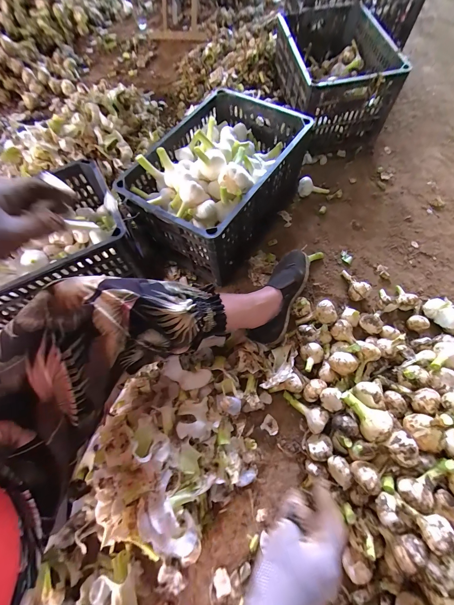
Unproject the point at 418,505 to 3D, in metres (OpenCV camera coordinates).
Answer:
(0.313, 0.332, 0.406)

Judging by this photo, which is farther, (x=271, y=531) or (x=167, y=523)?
(x=167, y=523)

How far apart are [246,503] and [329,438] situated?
0.739 ft

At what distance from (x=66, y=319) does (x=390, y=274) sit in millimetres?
766

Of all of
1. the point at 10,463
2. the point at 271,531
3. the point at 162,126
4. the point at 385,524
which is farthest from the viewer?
the point at 162,126

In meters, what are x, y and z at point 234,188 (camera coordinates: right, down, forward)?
(0.016, -0.241, 0.523)

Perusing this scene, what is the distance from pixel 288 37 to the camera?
0.741 m

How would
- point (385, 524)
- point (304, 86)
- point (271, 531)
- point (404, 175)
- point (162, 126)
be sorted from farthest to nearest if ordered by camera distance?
point (162, 126), point (404, 175), point (304, 86), point (385, 524), point (271, 531)

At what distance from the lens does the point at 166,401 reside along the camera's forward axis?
0.536 m

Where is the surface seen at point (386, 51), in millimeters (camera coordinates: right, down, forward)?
(478, -752, 742)

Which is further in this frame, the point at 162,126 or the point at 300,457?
the point at 162,126

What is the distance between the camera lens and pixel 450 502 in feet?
1.323

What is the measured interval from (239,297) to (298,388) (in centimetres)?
25.1

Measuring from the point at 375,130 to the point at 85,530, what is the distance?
4.349 feet

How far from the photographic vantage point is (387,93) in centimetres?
72.3

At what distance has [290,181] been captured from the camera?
2.378 feet

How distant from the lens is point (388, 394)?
53.3 centimetres

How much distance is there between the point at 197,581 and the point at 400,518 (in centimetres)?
40.4

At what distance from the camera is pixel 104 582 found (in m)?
0.469

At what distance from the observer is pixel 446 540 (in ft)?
1.220

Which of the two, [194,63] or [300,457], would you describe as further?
[194,63]

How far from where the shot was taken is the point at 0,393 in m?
0.323

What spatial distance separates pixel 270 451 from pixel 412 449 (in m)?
0.271
